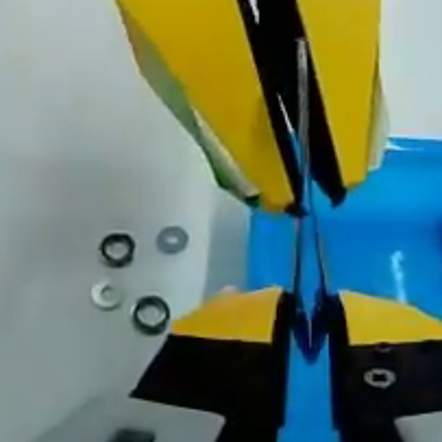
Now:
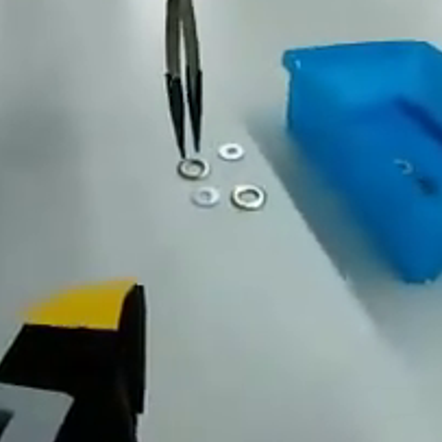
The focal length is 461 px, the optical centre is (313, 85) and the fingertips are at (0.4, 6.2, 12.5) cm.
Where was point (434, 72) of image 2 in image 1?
out of view
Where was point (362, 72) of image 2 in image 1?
[421, 175]
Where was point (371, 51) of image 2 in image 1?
[439, 150]
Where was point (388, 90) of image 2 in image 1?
[440, 203]
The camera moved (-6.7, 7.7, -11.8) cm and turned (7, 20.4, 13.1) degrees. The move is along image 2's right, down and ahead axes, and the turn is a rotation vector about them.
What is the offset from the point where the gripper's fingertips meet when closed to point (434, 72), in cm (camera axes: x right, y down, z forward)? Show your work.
Match in image 1: out of view, so can't triangulate
Depth ≈ 33.6 cm
Right of the camera ≈ 9.0 cm
Down from the camera ≈ -0.9 cm
From the fingertips = (right, down, depth) − fingertips = (9.0, -0.9, 33.6) − (0.4, 6.2, 12.5) = (8.6, -7.1, 21.1) cm
If I closed now, would that point be between the fingertips? no
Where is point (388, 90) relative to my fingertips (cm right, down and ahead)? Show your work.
Match in image 1: (440, 203)
Lens distortion: small
Corrected for the turn = (440, 203) rotated by (-7, -20.4, -13.1) degrees = (305, 245)
Disparity in y = 245 − 90 = 155 px
Pixels from centre = 245 − 85 = 160 px
Depth = (focal length × move down − pixels from centre × move ahead) / disparity = (461 × 7.7 − 160 × (-11.8)) / 155 = (3549.7 − (-1888)) / 155 = 5437.7 / 155 = 35.1 cm
Right of the camera = (x − centre x) × depth / focal length = (388 − 313) × 35.1 / 461 = 5.7 cm
Down from the camera = (y − centre y) × depth / focal length = (90 − 85) × 35.1 / 461 = 0.4 cm
From the fingertips = (right, down, depth) − fingertips = (5.7, 0.4, 35.1) − (0.4, 6.2, 12.5) = (5.3, -5.8, 22.6) cm
If I closed now, would that point be between the fingertips? no
